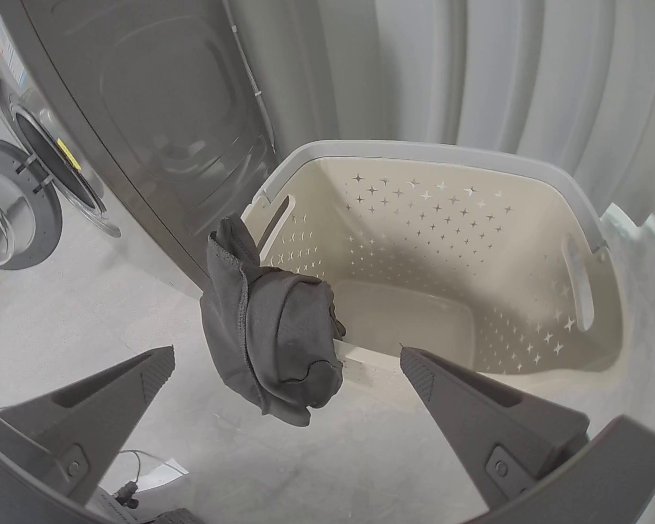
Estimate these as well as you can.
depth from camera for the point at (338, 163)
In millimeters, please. 343
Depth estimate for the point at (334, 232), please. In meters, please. 0.458
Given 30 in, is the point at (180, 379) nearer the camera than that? Yep.
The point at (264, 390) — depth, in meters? 0.198
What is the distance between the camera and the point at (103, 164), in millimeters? 214
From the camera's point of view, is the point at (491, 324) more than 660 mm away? Nope.
